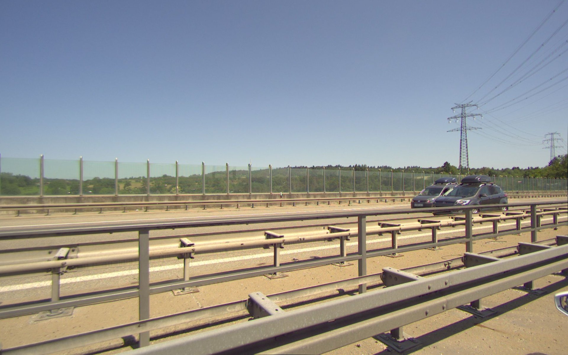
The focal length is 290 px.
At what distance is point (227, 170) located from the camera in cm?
2421

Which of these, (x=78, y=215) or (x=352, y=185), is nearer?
(x=78, y=215)

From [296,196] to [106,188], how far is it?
15.2m

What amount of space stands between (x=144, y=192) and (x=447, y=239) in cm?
1972

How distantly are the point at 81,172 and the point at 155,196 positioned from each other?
15.3 ft

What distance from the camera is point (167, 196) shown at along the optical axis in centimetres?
2168

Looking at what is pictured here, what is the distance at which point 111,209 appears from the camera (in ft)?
64.7

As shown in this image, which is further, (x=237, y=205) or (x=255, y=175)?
(x=255, y=175)

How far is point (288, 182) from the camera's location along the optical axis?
2714 centimetres

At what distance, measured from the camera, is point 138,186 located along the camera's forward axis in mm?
20764

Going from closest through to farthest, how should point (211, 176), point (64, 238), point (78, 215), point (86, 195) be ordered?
point (64, 238) < point (78, 215) < point (86, 195) < point (211, 176)

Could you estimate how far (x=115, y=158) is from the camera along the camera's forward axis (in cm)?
2012

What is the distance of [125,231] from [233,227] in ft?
12.2

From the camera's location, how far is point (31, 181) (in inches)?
703

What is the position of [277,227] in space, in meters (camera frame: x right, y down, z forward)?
(-0.33, 1.70, 10.82)

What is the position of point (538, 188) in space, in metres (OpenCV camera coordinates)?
(48.28, 1.72, 55.70)

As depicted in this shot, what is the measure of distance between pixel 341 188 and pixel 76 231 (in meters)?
24.0

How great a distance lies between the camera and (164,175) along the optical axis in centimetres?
2173

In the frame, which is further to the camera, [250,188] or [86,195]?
[250,188]

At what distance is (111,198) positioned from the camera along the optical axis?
65.1ft

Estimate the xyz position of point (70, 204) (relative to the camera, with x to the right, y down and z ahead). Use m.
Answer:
(-13.12, 1.46, 17.71)

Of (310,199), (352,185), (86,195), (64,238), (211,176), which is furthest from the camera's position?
(211,176)

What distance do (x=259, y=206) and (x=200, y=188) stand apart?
4849 mm
